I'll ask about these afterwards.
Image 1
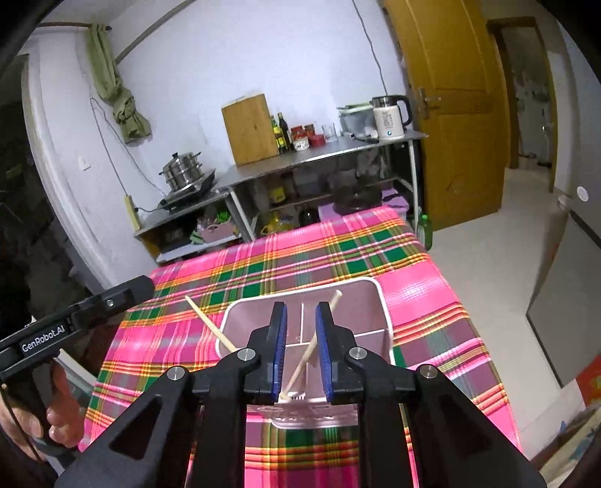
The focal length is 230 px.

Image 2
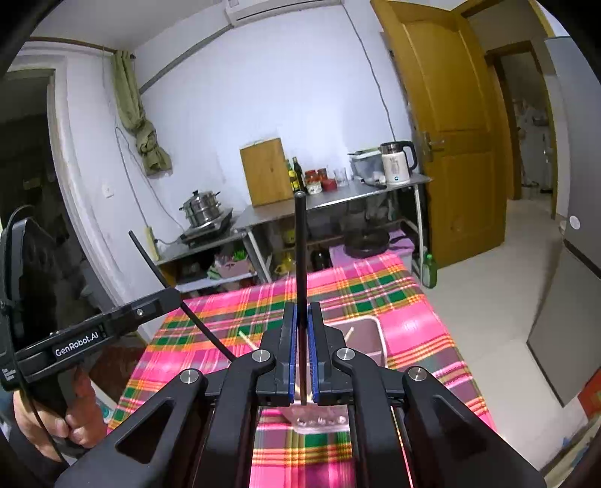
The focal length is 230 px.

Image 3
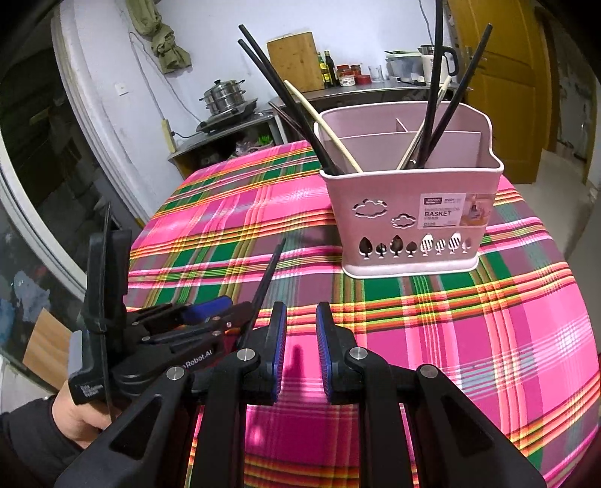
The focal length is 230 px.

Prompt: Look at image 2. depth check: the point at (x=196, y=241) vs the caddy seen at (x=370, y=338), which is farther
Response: point at (x=196, y=241)

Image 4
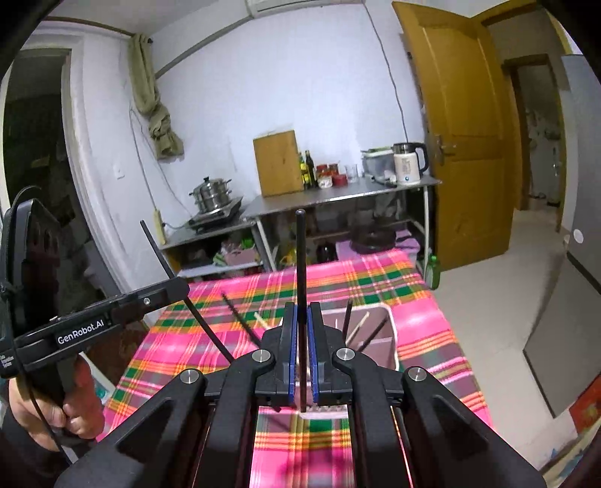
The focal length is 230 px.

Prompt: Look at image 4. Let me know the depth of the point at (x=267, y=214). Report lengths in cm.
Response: 128.0

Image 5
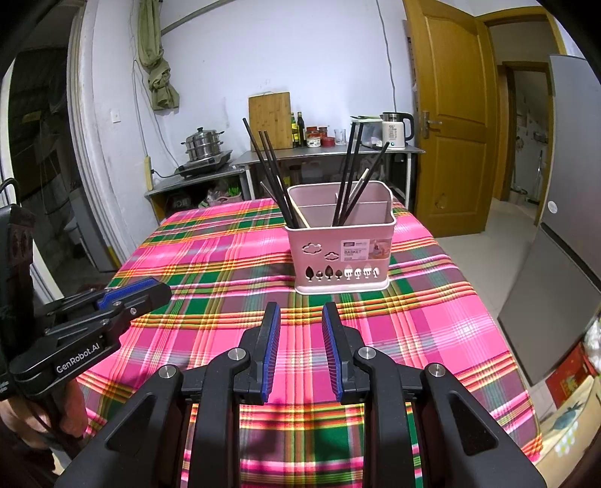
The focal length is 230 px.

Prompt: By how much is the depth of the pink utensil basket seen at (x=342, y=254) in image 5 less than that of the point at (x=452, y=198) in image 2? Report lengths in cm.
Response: 95.8

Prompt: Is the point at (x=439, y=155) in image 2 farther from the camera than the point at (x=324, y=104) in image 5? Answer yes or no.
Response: No

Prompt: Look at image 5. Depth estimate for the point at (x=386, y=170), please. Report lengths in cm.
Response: 161.5

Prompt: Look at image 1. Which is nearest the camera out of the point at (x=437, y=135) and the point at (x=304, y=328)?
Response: point at (x=304, y=328)

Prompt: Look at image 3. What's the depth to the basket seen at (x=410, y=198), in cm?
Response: 15.1

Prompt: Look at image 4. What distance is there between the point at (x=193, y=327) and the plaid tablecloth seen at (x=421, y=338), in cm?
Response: 54.2

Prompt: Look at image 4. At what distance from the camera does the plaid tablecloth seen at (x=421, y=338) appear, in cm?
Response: 36.3

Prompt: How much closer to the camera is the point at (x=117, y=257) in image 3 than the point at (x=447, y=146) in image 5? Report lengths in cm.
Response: 114.6

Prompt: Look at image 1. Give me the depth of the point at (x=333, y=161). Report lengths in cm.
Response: 145.2

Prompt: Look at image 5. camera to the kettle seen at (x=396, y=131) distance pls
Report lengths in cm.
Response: 114.9

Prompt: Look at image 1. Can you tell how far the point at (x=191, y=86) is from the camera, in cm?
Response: 116.1

